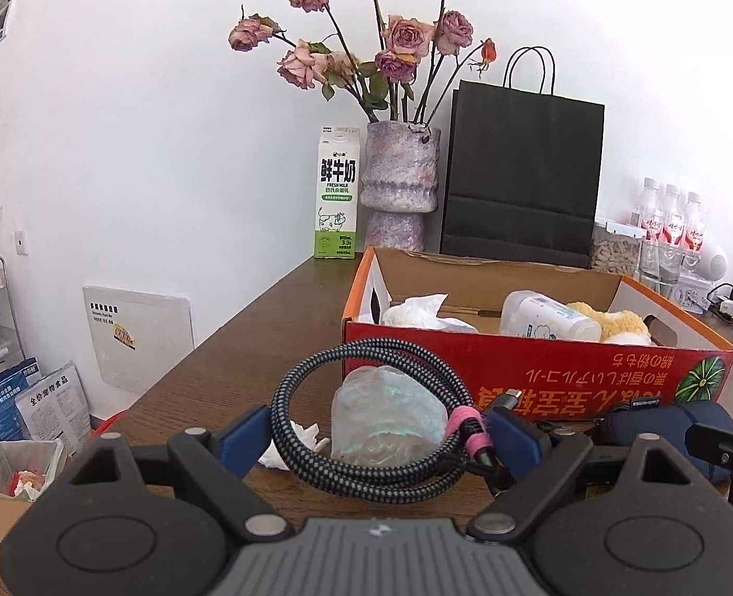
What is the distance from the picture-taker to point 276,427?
13.6 centimetres

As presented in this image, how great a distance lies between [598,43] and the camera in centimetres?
55.1

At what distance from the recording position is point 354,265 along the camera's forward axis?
65.0cm

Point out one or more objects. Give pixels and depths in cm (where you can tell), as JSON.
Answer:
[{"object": "wooden table", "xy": [259, 351], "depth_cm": 34.6}, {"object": "crumpled iridescent plastic bag", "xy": [385, 414]}]

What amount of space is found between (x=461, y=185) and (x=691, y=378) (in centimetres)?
45.9

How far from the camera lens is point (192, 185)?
80.2 cm

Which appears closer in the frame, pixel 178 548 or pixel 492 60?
pixel 178 548

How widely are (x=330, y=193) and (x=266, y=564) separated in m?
0.647

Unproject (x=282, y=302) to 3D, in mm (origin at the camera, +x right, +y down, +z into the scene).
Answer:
(-103, 5, 471)

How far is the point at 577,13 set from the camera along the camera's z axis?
539 millimetres

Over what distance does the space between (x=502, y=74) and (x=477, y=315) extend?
18.76 inches

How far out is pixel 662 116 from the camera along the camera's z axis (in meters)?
0.565

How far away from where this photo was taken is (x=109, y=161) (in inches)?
32.27

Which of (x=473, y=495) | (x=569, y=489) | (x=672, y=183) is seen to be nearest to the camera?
(x=569, y=489)

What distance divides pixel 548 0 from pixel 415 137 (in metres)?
0.438

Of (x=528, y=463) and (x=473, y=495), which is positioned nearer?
(x=528, y=463)

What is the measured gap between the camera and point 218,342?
0.359 metres

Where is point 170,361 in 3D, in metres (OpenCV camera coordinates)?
(-0.535, 0.169, 0.964)
